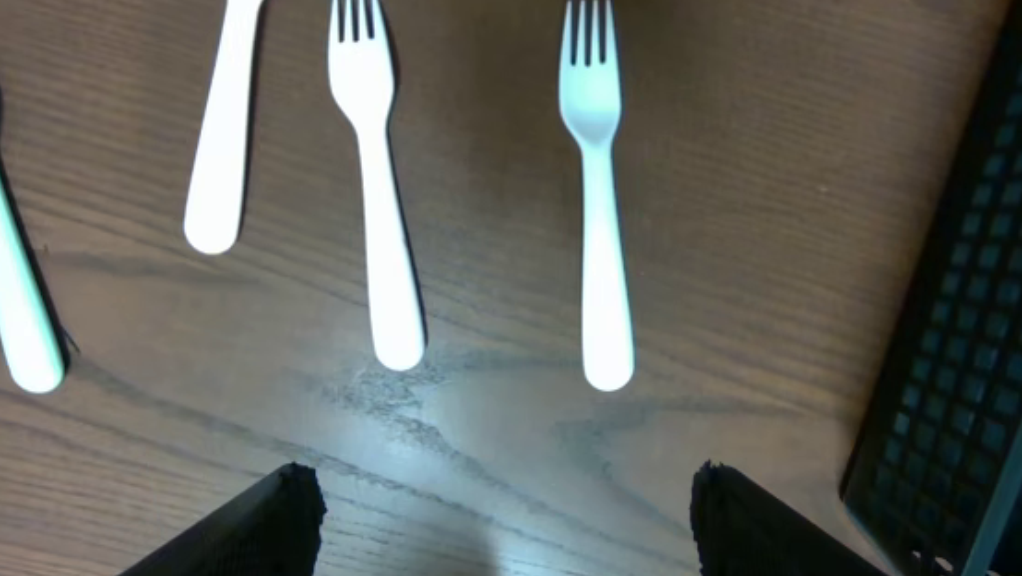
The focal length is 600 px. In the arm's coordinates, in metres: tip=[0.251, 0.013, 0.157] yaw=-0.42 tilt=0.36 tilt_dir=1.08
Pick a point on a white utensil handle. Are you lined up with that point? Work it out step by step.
White utensil handle: pixel (609, 351)
Where the gripper would land: (487, 323)
Error right in the image ≈ 0.053 m
Error up in the image ≈ -0.011 m
Image right, in the arm's axes = (cos(yaw), sin(yaw)) = (cos(-0.42), sin(-0.42)) = (0.913, -0.408)
Image up, in the arm's axes = (-sin(yaw), cos(yaw)) = (0.408, 0.913)
Move = error right * image right + error up * image up = 0.053 * (0.913, -0.408) + (-0.011) * (0.408, 0.913) = (0.044, -0.032) m
Target = tip + move = (0.251, 0.013) + (0.044, -0.032) = (0.295, -0.019) m
Distance to move = sqrt(0.044^2 + (-0.032)^2) = 0.054 m
Lined up (within 0.02 m)? 0.054 >= 0.02, so no
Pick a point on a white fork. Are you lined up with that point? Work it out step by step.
White fork: pixel (589, 78)
Where the gripper would land: (487, 323)
Error right in the image ≈ 0.040 m
Error up in the image ≈ 0.103 m
Image right, in the arm's axes = (cos(yaw), sin(yaw)) = (cos(-0.42), sin(-0.42)) = (0.913, -0.408)
Image up, in the arm's axes = (-sin(yaw), cos(yaw)) = (0.408, 0.913)
Move = error right * image right + error up * image up = 0.040 * (0.913, -0.408) + 0.103 * (0.408, 0.913) = (0.079, 0.078) m
Target = tip + move = (0.251, 0.013) + (0.079, 0.078) = (0.330, 0.091) m
Distance to move = sqrt(0.079^2 + 0.078^2) = 0.111 m
Lined up (within 0.02 m)? 0.111 >= 0.02, so no
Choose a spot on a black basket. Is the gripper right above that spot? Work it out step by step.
Black basket: pixel (965, 477)
Where the gripper would land: (487, 323)
Error right in the image ≈ 0.165 m
Error up in the image ≈ -0.041 m
Image right, in the arm's axes = (cos(yaw), sin(yaw)) = (cos(-0.42), sin(-0.42)) = (0.913, -0.408)
Image up, in the arm's axes = (-sin(yaw), cos(yaw)) = (0.408, 0.913)
Move = error right * image right + error up * image up = 0.165 * (0.913, -0.408) + (-0.041) * (0.408, 0.913) = (0.134, -0.105) m
Target = tip + move = (0.251, 0.013) + (0.134, -0.105) = (0.385, -0.092) m
Distance to move = sqrt(0.134^2 + (-0.105)^2) = 0.170 m
Lined up (within 0.02 m)? 0.170 >= 0.02, so no
